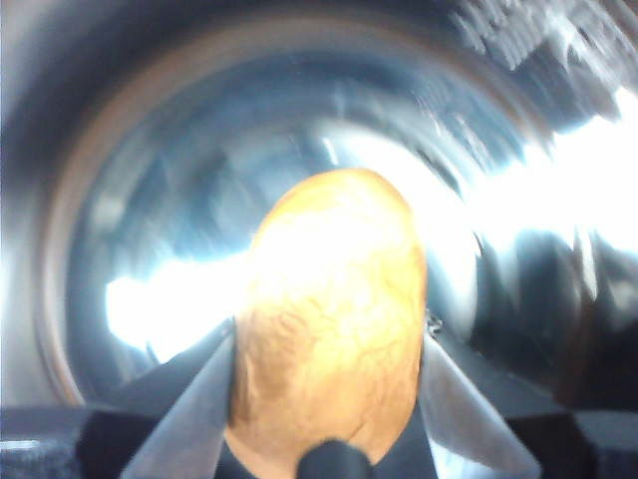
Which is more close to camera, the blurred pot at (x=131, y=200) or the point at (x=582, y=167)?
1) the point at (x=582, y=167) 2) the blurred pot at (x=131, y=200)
1

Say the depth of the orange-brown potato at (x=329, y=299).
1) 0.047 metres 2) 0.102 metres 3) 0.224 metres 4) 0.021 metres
2

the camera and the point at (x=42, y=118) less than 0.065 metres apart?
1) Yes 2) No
2

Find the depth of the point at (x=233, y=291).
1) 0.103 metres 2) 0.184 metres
2

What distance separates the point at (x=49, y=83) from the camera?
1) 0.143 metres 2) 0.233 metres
1

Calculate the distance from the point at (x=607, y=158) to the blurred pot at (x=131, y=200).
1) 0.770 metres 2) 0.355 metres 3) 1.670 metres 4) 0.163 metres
4

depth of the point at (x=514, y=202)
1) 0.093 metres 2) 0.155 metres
2

